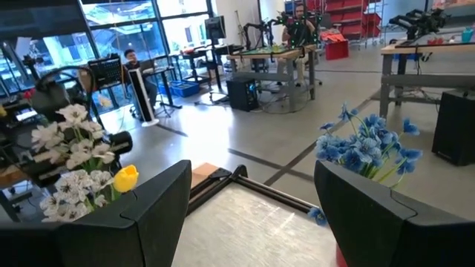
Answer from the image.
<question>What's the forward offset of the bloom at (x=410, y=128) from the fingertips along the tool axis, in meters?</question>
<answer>0.240 m</answer>
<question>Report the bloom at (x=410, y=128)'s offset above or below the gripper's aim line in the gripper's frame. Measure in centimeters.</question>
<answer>down 6.6 cm</answer>
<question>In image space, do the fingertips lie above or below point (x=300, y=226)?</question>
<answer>above</answer>
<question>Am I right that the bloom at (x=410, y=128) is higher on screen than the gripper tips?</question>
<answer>yes</answer>
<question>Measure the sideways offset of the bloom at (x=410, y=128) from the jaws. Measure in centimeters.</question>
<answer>right 24.9 cm</answer>
